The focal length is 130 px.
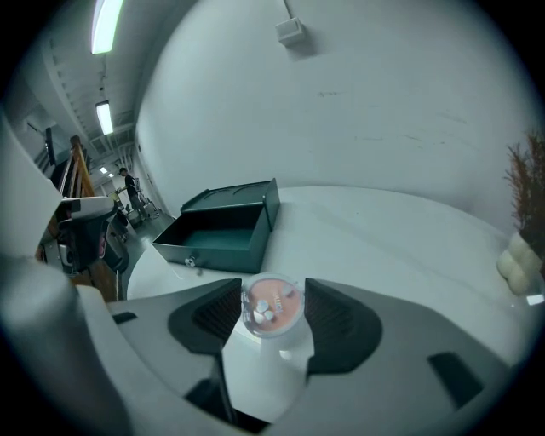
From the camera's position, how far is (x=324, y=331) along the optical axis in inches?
2.47

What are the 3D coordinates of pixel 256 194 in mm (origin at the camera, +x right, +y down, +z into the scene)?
(-34, -50, 288)

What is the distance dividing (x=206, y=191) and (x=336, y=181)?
1.498 feet

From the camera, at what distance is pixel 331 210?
0.993ft

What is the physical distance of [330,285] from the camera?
7.5cm

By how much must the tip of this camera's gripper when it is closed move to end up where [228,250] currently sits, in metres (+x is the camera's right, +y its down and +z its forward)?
(-0.051, -0.006, 0.059)

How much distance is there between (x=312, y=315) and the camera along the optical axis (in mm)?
80

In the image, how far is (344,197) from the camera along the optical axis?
351mm

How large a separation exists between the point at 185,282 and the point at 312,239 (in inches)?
9.60

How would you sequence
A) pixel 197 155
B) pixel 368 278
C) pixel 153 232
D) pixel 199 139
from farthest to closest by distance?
pixel 153 232 > pixel 197 155 > pixel 199 139 > pixel 368 278

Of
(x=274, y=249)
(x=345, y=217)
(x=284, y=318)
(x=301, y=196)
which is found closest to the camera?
(x=284, y=318)

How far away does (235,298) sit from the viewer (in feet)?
0.287

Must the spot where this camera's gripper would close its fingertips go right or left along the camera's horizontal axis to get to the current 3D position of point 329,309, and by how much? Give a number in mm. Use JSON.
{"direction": "right", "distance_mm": 41}

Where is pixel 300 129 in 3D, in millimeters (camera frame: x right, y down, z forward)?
(101, -312, 399)

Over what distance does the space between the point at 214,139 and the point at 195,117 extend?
23.9 centimetres

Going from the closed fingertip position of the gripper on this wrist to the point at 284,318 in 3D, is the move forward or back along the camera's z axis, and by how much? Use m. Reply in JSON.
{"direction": "back", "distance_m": 0.020}

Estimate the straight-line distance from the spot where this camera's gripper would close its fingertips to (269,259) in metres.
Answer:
0.105

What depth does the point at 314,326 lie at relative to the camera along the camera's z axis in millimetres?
75

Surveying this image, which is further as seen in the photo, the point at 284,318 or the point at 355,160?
the point at 355,160

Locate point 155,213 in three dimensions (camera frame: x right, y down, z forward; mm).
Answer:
(-3279, -89, 2882)

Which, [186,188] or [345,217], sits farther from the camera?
[186,188]

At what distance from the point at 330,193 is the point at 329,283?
1.198 feet

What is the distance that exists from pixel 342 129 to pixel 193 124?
0.872 metres

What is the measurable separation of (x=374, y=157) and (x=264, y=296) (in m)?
0.471

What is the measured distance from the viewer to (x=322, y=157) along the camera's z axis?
0.413 meters

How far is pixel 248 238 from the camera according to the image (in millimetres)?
260
